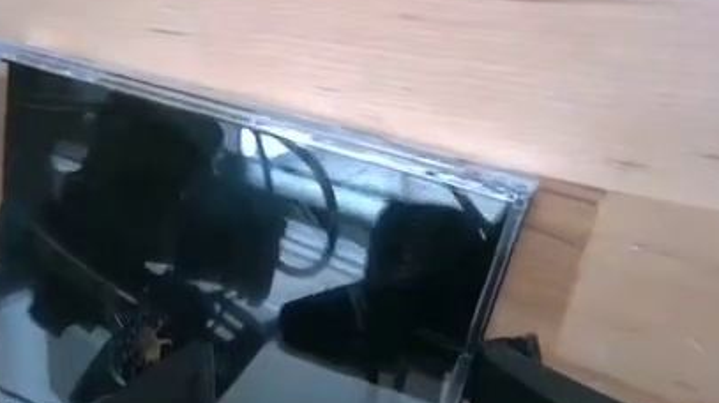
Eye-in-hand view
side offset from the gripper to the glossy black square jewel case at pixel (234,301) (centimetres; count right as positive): -2.4
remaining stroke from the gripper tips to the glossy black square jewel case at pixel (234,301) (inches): 0.7
